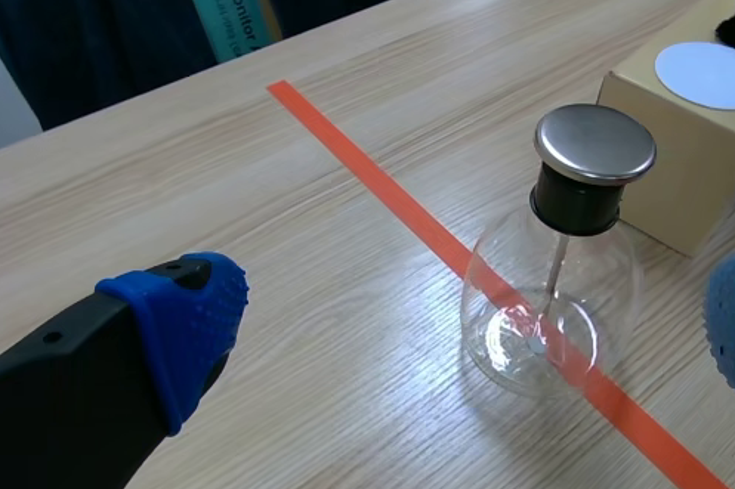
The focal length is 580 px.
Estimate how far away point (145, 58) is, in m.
0.543
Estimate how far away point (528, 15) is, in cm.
59.8
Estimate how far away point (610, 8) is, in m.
0.607
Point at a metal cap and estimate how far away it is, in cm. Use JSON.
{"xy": [595, 145], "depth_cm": 23.1}
